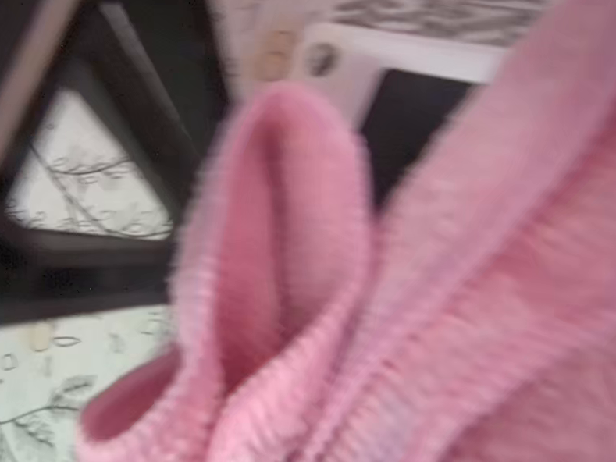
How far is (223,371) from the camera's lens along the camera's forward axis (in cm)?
8.3

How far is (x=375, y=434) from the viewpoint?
77mm

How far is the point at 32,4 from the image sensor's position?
2.21 inches

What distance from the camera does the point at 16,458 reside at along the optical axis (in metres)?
0.149

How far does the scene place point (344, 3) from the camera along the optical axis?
0.152 meters

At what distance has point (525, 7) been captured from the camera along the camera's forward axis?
0.444ft

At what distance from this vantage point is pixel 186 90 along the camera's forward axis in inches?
3.66
